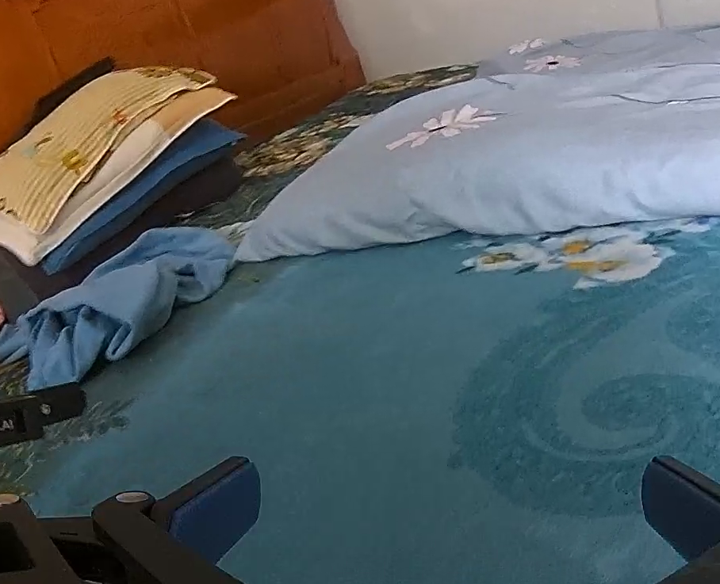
closer to camera: the spot at pixel (x=413, y=444) or the spot at pixel (x=95, y=464)?
[A] the spot at pixel (x=413, y=444)
[B] the spot at pixel (x=95, y=464)
[A]
Next, the distance between the spot at pixel (x=86, y=15) and the spot at pixel (x=185, y=564).
[A] 117.9 centimeters
[B] 64.1 centimeters
[A]
Along the viewing direction, how far away is the spot at pixel (x=258, y=435)?
[A] 33.9 centimeters
[B] 62.5 centimeters
[A]
